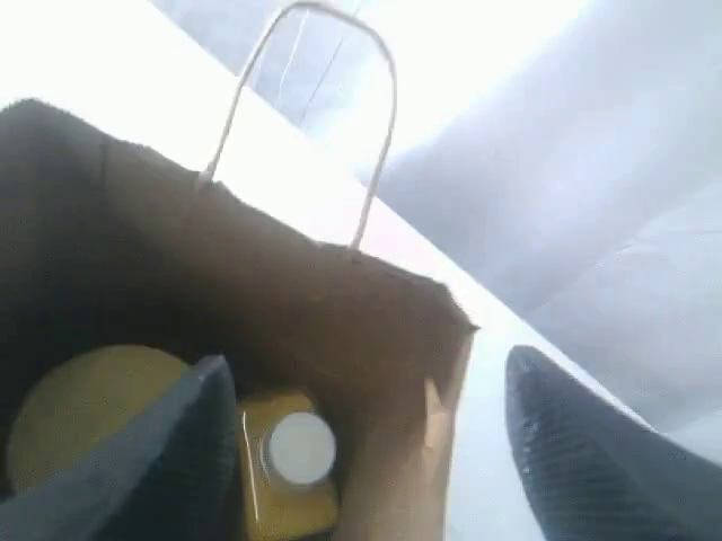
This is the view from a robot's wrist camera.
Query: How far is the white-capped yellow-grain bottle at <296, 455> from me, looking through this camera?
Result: Roughly 29.9 cm from the viewpoint.
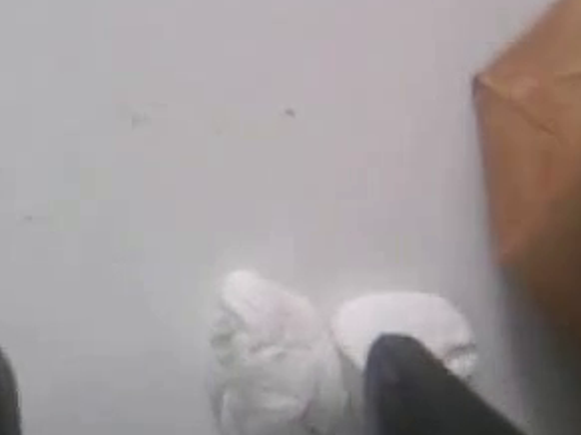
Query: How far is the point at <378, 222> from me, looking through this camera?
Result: Roughly 16.6 cm from the viewpoint.
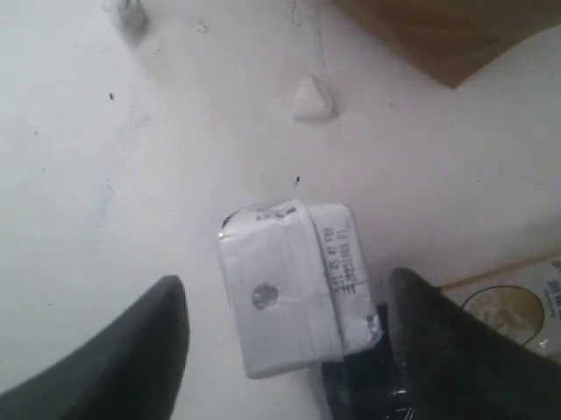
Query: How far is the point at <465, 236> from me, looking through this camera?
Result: Roughly 24.2 cm from the viewpoint.
